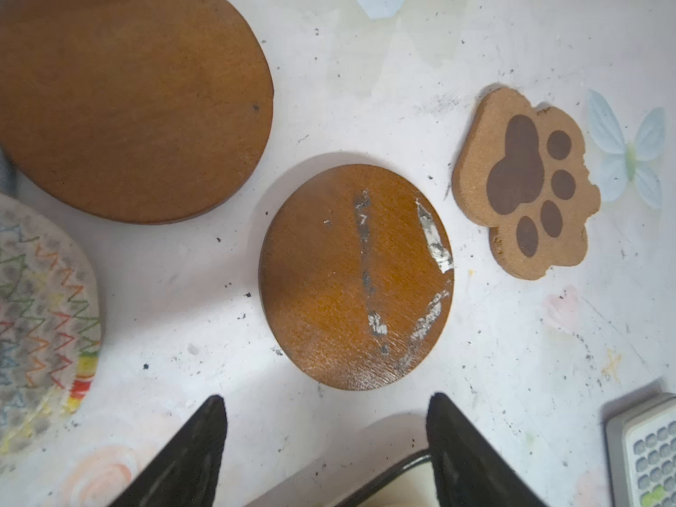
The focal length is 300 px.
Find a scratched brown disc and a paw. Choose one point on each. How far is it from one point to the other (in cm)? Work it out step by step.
Scratched brown disc: at (356, 276), depth ≈ 15.7 cm
Paw: at (525, 181), depth ≈ 20.3 cm
Offset in the image plane ≈ 12.9 cm
Depth offset = 20.3 - 15.7 = 4.6 cm
Distance = √(offset in the image plane² + depth offset²) = √(12.9² + 4.6²) = 13.7 cm
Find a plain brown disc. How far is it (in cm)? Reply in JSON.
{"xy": [124, 97], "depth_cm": 12.8}
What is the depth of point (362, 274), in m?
0.158
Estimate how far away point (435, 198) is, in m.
0.187
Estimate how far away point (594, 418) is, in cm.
22.3
